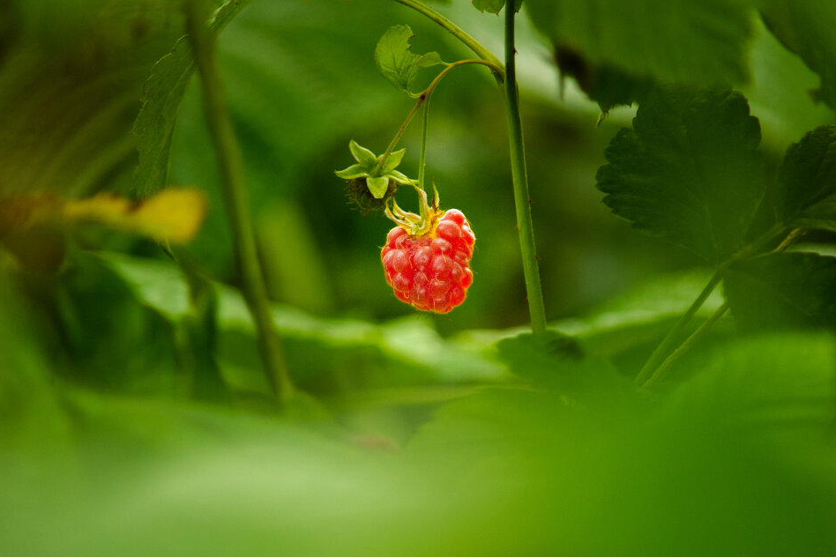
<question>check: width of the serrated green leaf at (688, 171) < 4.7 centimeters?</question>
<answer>Yes</answer>
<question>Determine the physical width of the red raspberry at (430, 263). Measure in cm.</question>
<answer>About 2.0 centimeters</answer>
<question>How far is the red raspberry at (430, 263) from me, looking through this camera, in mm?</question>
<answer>About 226 millimeters</answer>
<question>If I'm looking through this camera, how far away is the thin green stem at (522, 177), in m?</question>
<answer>About 0.191 meters</answer>
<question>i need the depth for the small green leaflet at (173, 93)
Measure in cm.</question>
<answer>About 20.5 centimeters</answer>
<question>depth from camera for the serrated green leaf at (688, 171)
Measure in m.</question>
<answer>About 0.190 meters</answer>
